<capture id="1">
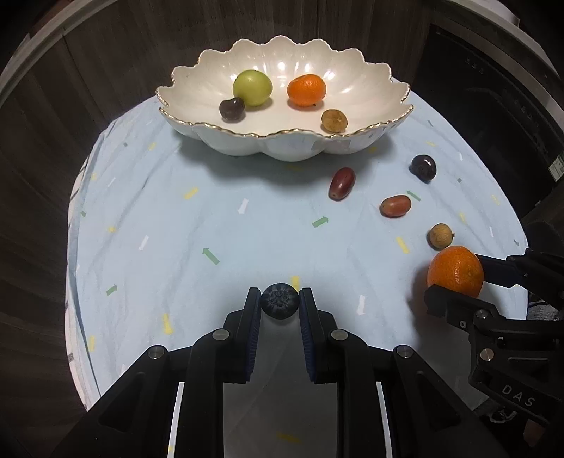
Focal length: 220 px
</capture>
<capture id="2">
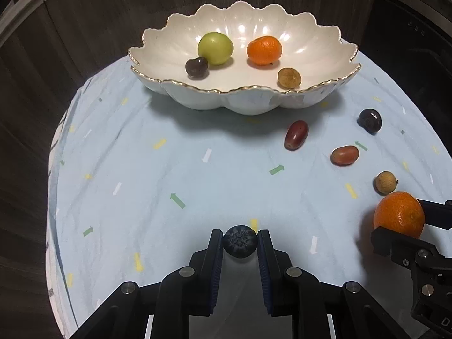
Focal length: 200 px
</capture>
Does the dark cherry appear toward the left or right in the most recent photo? right
